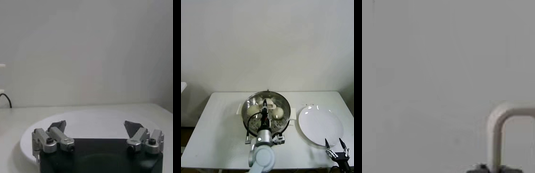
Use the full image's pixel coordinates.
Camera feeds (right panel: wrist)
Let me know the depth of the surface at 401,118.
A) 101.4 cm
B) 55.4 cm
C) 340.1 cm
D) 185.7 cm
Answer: B
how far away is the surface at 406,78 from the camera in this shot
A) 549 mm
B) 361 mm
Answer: A
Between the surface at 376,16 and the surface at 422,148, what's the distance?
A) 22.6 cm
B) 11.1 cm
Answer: A
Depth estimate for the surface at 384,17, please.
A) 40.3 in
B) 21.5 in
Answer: B
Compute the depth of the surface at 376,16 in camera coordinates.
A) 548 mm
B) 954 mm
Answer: A
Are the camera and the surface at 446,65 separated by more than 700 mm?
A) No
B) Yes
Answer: A
